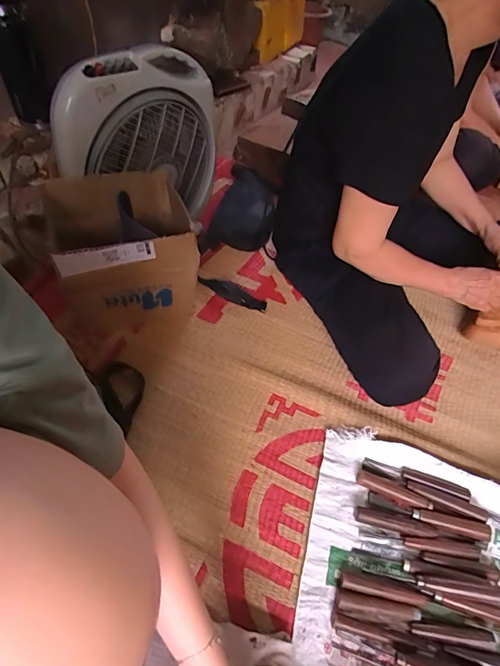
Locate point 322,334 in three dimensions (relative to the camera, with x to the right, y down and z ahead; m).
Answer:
(0.151, 0.002, 0.843)

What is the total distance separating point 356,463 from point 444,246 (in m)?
0.558

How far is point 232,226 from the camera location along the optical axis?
1003 millimetres

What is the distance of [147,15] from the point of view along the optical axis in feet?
4.021

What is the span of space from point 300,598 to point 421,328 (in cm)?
46.2

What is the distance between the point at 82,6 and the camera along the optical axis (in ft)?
2.982

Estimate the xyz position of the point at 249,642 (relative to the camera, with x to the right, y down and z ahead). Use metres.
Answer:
(0.000, 0.364, 0.478)

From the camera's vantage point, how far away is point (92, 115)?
677mm

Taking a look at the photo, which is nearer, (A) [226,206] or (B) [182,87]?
(B) [182,87]

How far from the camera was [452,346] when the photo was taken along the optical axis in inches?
33.91

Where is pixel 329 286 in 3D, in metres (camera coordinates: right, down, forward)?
(0.156, -0.092, 0.800)

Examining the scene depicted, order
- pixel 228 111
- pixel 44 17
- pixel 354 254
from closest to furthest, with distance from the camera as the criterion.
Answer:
pixel 354 254 < pixel 44 17 < pixel 228 111

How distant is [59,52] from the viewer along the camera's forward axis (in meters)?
0.903

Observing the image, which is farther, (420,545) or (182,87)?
(182,87)

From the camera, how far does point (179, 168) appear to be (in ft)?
2.787

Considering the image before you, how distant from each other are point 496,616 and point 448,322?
570mm

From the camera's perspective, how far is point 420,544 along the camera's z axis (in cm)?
58.6

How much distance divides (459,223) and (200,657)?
0.904m

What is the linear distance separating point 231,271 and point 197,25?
2.573 feet

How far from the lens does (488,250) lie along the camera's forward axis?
835mm

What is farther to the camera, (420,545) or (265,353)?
(265,353)

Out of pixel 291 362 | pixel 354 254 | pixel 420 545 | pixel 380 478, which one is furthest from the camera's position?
pixel 291 362

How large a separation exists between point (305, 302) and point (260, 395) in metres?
0.265
